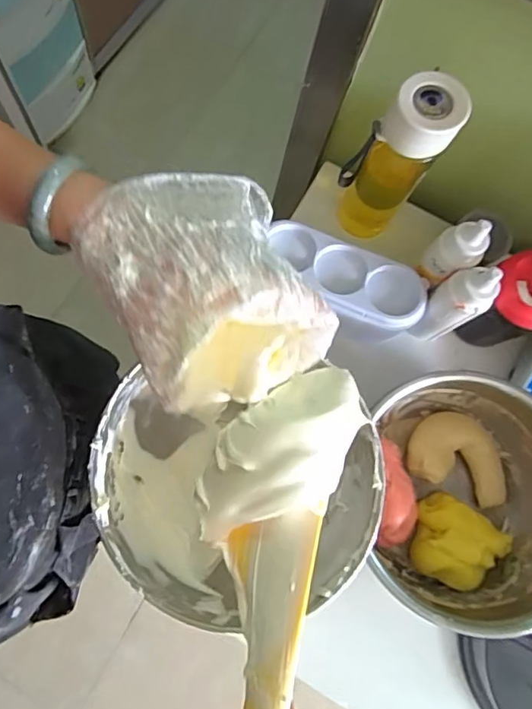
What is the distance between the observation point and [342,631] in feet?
2.25

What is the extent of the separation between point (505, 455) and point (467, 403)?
82 millimetres

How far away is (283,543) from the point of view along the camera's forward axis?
1.044 feet

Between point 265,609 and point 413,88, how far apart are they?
1.591ft

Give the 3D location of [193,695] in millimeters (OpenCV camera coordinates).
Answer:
(-195, 856, 1427)

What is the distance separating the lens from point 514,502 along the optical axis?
2.290ft

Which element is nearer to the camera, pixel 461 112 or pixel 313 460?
pixel 313 460

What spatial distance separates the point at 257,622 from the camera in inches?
12.24

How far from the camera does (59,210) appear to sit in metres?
0.33

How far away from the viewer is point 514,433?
68.3 cm

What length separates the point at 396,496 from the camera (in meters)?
0.63

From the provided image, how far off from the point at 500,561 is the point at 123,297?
0.56m

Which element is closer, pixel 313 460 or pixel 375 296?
pixel 313 460

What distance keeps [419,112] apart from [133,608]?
131.8 centimetres

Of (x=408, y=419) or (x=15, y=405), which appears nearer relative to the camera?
(x=15, y=405)

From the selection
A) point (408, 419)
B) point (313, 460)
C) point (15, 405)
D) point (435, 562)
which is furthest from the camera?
point (408, 419)

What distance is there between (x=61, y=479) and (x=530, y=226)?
2.166 ft

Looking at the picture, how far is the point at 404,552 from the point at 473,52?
1.857 feet

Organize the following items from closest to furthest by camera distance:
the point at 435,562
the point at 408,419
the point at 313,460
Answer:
the point at 313,460 → the point at 435,562 → the point at 408,419

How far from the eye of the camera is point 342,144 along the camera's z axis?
755 millimetres

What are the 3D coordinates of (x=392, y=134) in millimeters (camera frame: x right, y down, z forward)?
(127, -230, 552)

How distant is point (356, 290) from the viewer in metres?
0.65

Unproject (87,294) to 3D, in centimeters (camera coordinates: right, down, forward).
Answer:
(-35.7, -12.3, 102.6)
